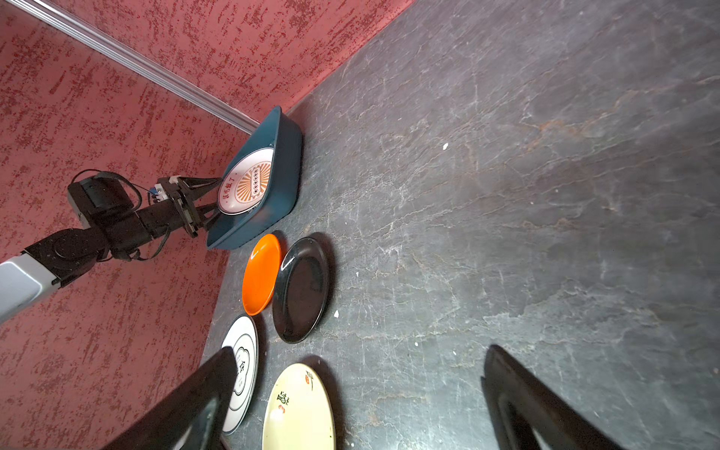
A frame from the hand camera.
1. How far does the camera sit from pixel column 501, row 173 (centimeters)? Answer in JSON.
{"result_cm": 23.5}
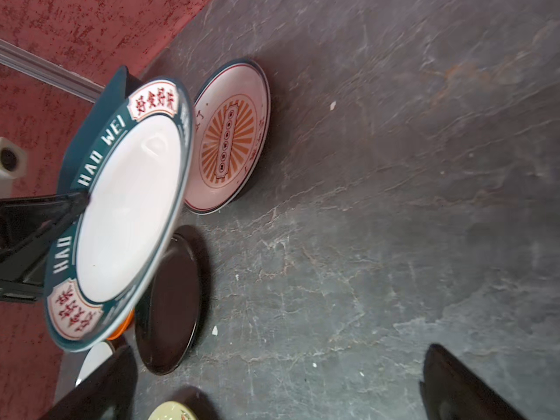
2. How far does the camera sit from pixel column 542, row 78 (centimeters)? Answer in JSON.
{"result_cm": 16.7}
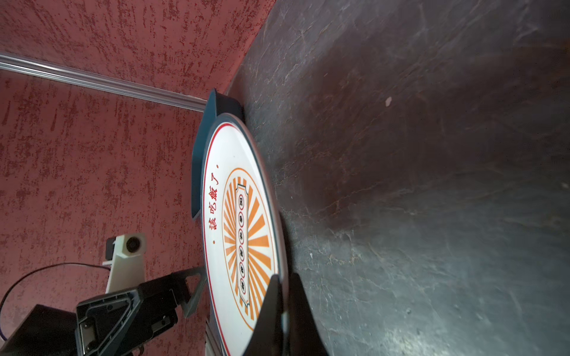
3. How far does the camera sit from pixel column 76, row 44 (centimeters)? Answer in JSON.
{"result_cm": 50.6}
